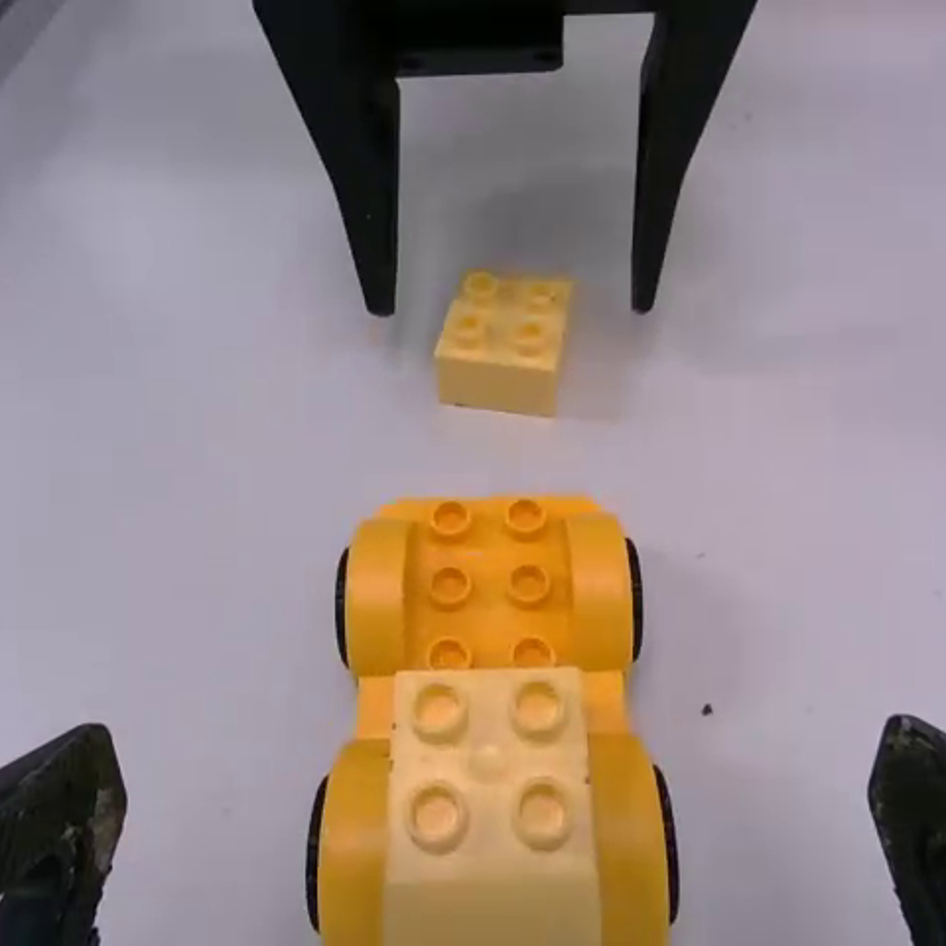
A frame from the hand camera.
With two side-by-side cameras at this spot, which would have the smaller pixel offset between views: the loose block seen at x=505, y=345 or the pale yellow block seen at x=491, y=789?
the loose block

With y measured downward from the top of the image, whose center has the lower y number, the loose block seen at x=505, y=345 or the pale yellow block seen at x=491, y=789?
the loose block

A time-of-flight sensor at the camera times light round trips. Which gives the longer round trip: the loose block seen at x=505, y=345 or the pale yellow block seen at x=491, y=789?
the loose block

